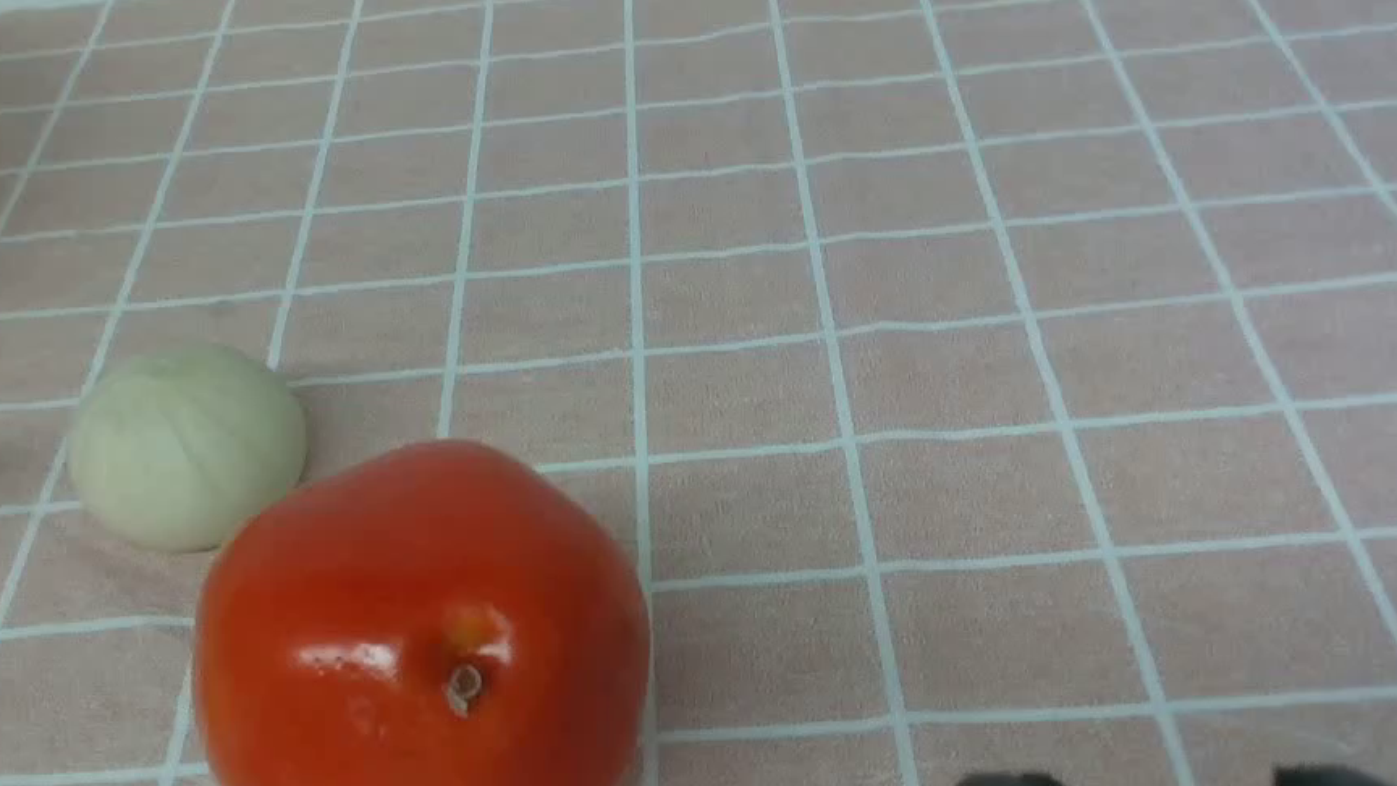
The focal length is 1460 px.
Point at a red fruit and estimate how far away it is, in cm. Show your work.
Location: (426, 641)
Endpoints: (208, 756), (637, 587)
Size in the image = sqrt((637 - 208)**2 + (756 - 587)**2) = 461 px
Real size ~ 7.7 cm
Distance from the camera = focal length * real size / size in the image = 1460 * 7.7 / 461 = 24.4 cm
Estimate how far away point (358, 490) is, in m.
0.25
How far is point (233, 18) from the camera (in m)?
0.53
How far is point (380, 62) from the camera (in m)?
0.50
